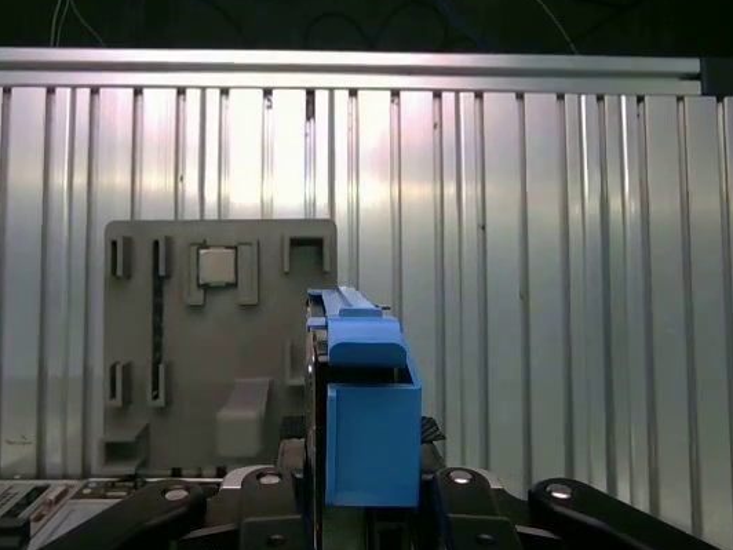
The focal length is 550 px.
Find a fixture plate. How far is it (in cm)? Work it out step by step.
Position in the image: (221, 348)
Opposite edges: (219, 221), (219, 470)
Span in the image = 470 - 221 = 249 px
Actual span ≈ 22.0 cm
Depth = focal length * actual span / span in the image = 550 * 22.0 / 249 = 48.6 cm
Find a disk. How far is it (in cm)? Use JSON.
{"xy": [364, 418], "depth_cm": 11.4}
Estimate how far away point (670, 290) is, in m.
0.515
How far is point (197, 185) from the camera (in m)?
0.504
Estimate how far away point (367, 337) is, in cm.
11.8
